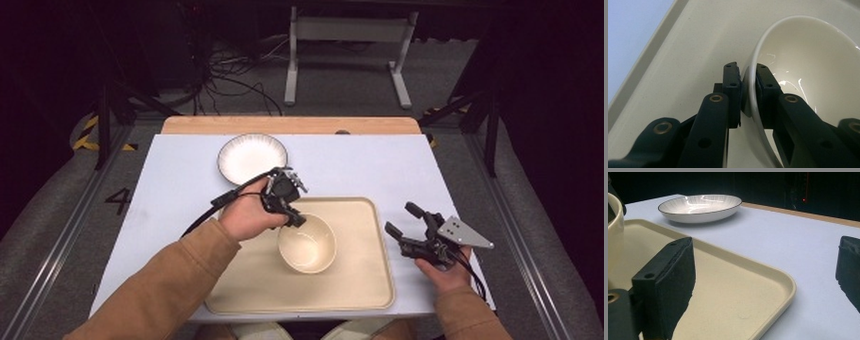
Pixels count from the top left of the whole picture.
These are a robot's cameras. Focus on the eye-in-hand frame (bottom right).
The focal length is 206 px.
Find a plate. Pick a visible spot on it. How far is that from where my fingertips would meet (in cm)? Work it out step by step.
Where the fingertips would meet: pixel (764, 248), depth ≈ 11.2 cm
Plate: pixel (700, 208), depth ≈ 50.7 cm
Ahead = object depth - fingertip depth = 50.7 - 11.2 = 39.5 cm
Right of the fingertips ≈ -12.8 cm
Down from the fingertips ≈ -7.5 cm
Straight-line distance = sqrt(ahead^2 + right^2 + down^2) = sqrt(39.5^2 + (-12.8)^2 + (-7.5)^2) = 42.2 cm
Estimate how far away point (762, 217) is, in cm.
43.8
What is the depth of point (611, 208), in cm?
21.5
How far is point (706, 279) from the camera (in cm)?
22.8
